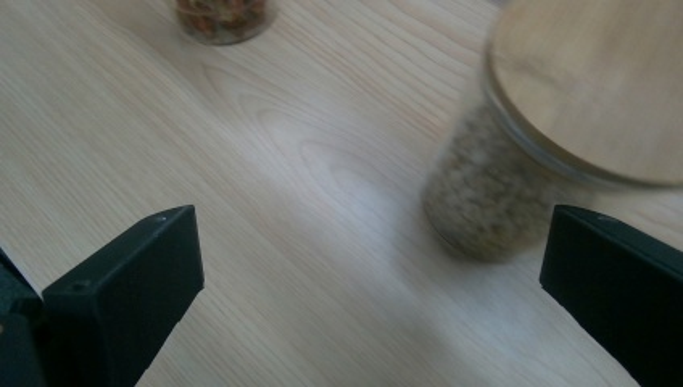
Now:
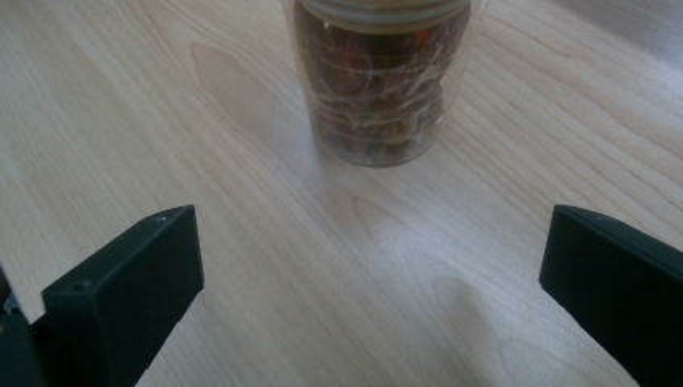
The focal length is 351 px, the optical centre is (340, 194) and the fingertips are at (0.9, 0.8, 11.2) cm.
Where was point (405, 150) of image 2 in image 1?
[244, 32]
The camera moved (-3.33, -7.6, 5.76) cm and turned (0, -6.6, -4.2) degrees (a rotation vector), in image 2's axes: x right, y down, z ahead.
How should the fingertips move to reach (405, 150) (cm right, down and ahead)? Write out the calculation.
Same point in image 1: (244, 32)
Lens distortion: small
Without the rotation = (244, 32) rotated by (0, 6.6, 4.2) degrees = (298, 31)
Parallax in y = 31 - 150 = -119 px
Pixels from centre = 31 - 194 = -163 px
Depth = (focal length * move down - pixels from centre * move ahead) / parallax = (351 * (-7.6) - (-163) * 5.76) / (-119) = (-2667.6 - (-938.88)) / (-119) = -1728.72 / (-119) = 14.5 cm
Right of the camera = (x - centre x) * depth / focal length = (405 - 340) * 14.5 / 351 = 2.7 cm
Down from the camera = (y - centre y) * depth / focal length = (150 - 194) * 14.5 / 351 = -1.8 cm
Offset = (right, down, depth) - fingertips = (2.7, -1.8, 14.5) - (0.9, 0.8, 11.2) = (1.8, -2.6, 3.3) cm
Between the fingers? no
